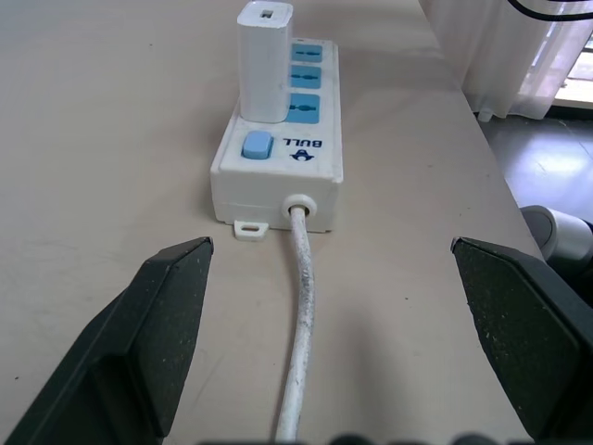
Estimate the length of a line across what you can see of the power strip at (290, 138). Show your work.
Actual size ≈ 5.5 cm
Edge pixels: (222, 141), (340, 137)
Size in pixels = √((340 - 222)² + (141 - 137)²) = 118 px
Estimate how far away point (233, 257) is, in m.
0.16
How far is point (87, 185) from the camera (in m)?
0.19
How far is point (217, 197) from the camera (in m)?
0.16
